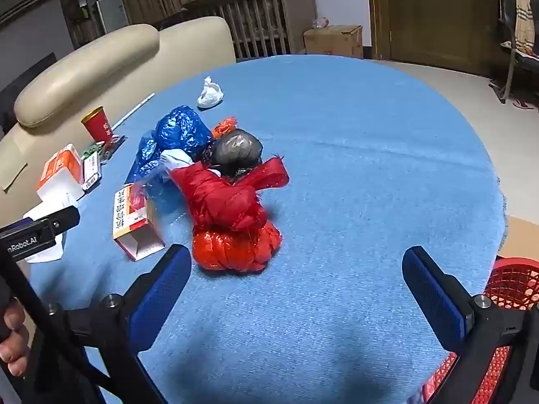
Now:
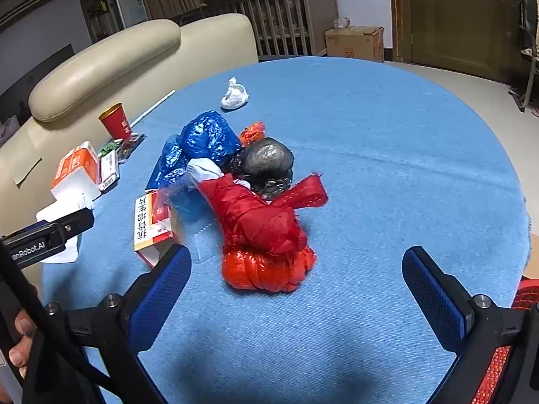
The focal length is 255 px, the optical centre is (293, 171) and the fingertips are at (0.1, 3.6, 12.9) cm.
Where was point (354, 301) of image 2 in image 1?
[321, 279]
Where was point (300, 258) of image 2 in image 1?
[264, 236]
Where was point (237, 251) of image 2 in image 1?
[205, 232]
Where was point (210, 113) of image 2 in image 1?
[183, 107]
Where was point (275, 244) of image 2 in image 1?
[236, 219]
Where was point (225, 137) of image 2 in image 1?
[196, 129]
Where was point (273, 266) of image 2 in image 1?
[238, 243]
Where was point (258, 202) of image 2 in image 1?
[222, 183]
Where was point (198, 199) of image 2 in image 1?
[174, 190]
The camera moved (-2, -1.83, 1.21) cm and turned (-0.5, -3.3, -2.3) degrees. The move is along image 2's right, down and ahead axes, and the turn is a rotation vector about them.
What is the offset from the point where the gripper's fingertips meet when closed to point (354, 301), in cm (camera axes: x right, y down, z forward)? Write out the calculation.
In image 1: (321, 279)
Lens distortion: too large to triangulate
Depth ≈ 19.5 cm
Right of the camera ≈ 5.3 cm
Down from the camera ≈ 11.2 cm
From the fingertips = (right, down, depth) − fingertips = (5.3, 11.2, 19.5) − (0.1, 3.6, 12.9) = (5.2, 7.6, 6.6) cm
Between the fingers? no
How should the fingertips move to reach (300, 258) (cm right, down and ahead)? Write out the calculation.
In image 1: (264, 236)
Lens distortion: small
Corrected for the turn = (264, 236) rotated by (0.5, 3.3, 2.3) degrees = (276, 232)
Parallax in y = 232 − 258 = -26 px
Pixels from centre = 232 − 171 = 61 px
Depth = (focal length × move down − pixels from centre × move ahead) ÷ parallax = (255 × (-1.83) − 61 × 1.21) ÷ (-26) = (-466.65 − 73.81) ÷ (-26) = -540.46 ÷ (-26) = 20.8 cm
Right of the camera ≈ 0.5 cm
Down from the camera ≈ 7.4 cm
From the fingertips = (right, down, depth) − fingertips = (0.5, 7.4, 20.8) − (0.1, 3.6, 12.9) = (0.4, 3.8, 7.9) cm
Between the fingers? no
